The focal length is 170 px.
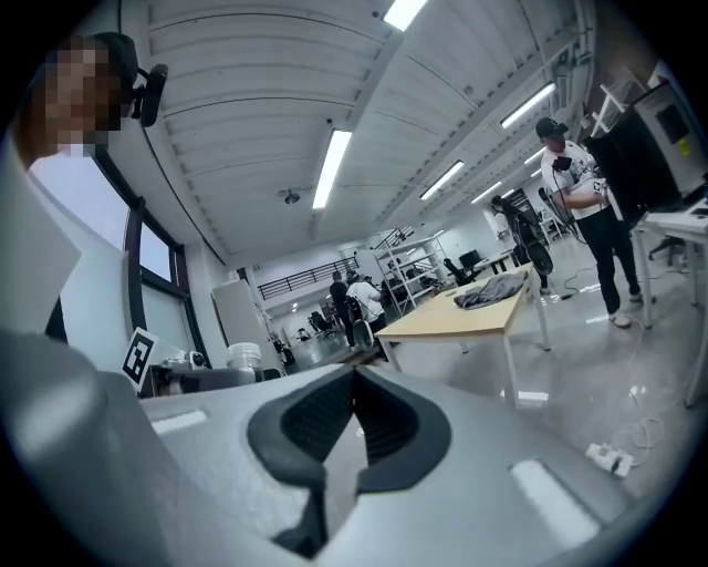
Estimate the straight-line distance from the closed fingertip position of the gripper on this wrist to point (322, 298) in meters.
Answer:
5.392

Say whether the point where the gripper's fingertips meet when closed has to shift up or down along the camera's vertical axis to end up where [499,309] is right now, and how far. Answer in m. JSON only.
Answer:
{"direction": "down", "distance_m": 0.070}

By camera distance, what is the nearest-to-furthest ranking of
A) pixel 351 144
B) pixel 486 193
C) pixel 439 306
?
pixel 439 306 < pixel 351 144 < pixel 486 193

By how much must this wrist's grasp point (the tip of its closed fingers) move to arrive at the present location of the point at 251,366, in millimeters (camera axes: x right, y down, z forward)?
(-100, 33, 38)

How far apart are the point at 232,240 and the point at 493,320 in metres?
3.501

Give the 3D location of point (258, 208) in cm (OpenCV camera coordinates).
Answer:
(-147.4, -111.3, 220.3)

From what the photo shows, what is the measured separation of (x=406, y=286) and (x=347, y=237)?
1.819m

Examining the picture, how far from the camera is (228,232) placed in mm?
2287

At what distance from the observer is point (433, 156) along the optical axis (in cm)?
253.0

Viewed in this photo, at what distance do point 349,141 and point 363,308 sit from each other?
2081 mm

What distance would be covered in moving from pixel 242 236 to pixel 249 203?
0.832 meters

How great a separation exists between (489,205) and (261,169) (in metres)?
5.705

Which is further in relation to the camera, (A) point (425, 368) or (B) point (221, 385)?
(A) point (425, 368)

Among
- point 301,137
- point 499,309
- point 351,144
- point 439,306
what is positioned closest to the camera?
point 499,309

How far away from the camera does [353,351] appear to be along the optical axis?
3117 millimetres

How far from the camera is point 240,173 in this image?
150.6cm

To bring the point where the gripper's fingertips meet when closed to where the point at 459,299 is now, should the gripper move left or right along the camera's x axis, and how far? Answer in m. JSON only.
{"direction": "right", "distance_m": 0.647}

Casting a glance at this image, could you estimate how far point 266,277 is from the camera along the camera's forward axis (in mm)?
4642

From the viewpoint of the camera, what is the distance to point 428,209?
4.519 meters

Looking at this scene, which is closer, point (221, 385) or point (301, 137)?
point (221, 385)

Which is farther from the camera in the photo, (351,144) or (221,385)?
(351,144)

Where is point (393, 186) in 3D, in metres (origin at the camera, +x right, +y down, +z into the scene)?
(0.788, -1.996, 3.163)

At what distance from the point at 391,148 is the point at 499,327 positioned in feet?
9.006

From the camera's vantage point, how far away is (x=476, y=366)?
130.1 cm

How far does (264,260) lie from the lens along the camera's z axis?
3150mm

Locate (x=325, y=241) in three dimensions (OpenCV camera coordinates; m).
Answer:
(-0.692, -0.935, 3.787)

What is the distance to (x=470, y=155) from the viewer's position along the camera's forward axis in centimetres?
267.2
